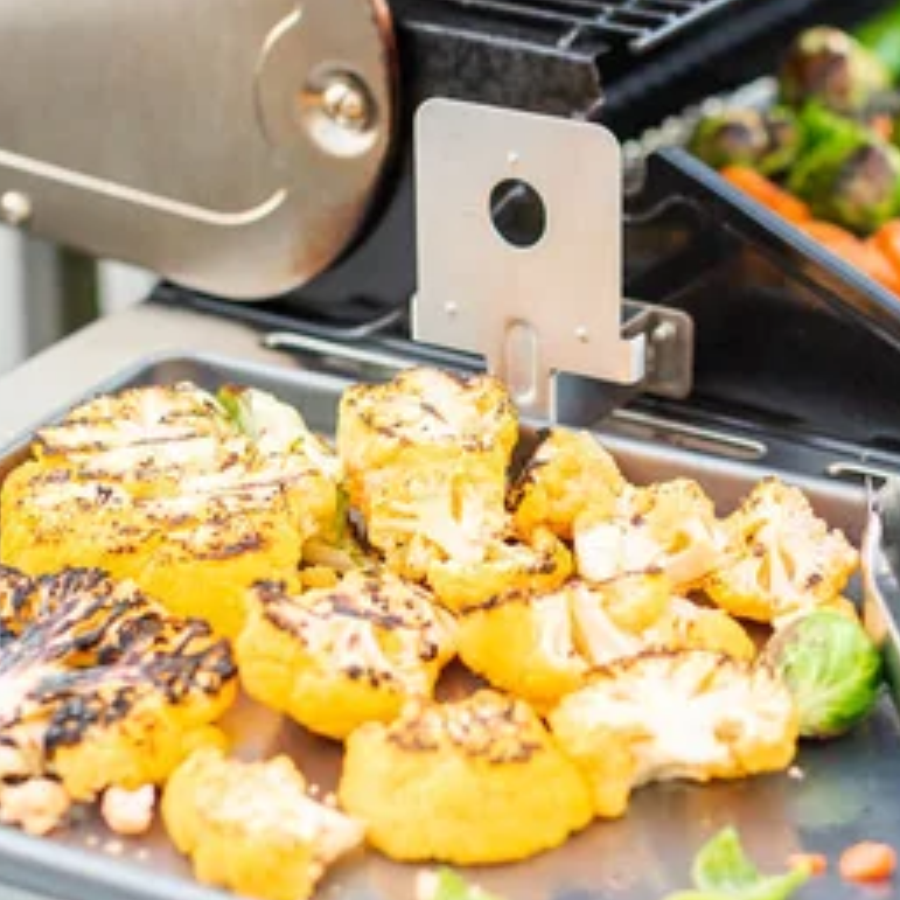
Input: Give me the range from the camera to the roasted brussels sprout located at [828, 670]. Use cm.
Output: About 118.9 cm.
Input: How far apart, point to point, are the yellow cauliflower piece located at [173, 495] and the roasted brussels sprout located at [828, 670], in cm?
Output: About 22.8 cm.
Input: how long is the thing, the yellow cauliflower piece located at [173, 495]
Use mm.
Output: About 108 mm.
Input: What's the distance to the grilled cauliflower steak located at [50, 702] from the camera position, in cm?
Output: About 116.6 cm.
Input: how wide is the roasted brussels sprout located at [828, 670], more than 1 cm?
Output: Yes.
